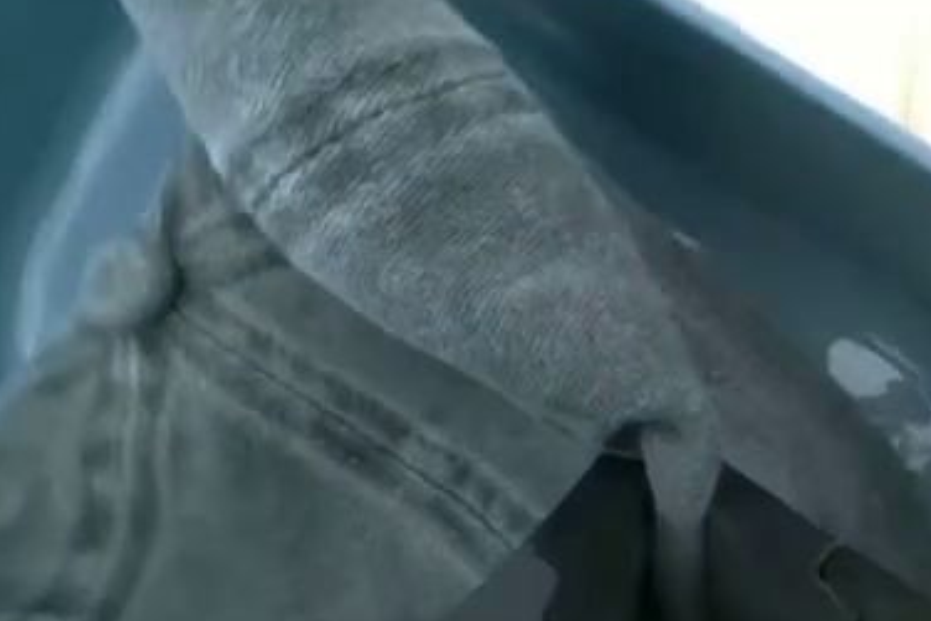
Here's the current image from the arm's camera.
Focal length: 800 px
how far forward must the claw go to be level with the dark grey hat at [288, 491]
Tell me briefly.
3.3 cm ahead.

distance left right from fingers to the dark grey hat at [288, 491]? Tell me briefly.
6.5 cm to the left, approximately.

